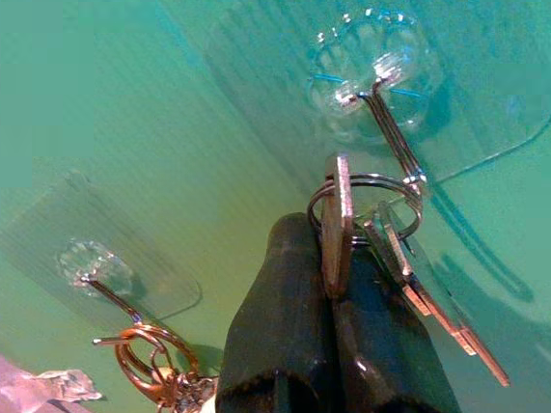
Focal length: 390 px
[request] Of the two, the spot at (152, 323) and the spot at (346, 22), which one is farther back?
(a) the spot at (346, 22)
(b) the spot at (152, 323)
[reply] b
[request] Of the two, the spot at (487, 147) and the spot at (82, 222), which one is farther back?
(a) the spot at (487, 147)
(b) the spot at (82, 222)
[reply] b
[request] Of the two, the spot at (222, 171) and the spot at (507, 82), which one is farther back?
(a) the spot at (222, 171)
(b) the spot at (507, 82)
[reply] a
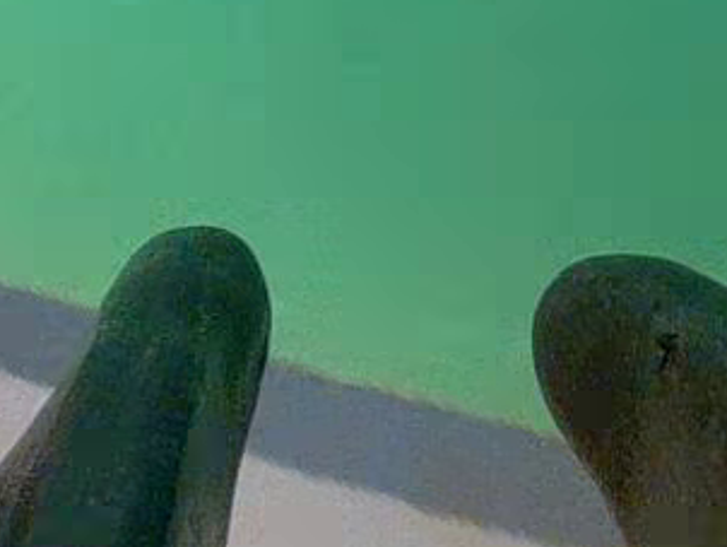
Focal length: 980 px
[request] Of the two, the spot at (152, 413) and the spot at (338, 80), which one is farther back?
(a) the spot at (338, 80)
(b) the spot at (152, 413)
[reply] a
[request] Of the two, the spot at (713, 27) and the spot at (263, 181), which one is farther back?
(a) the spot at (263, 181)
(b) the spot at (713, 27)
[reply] a
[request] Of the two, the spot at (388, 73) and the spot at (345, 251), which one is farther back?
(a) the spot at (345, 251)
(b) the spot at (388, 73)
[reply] a
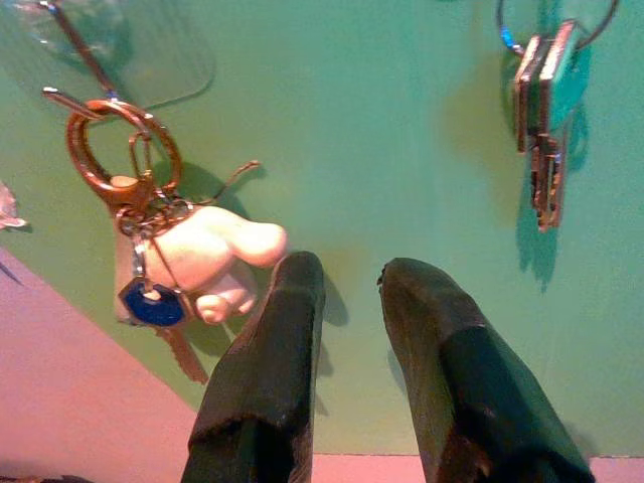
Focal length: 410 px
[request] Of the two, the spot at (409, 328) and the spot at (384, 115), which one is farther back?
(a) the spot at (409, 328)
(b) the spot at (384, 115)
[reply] b
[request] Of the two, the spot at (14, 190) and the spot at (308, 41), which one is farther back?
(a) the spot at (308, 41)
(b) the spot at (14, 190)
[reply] b
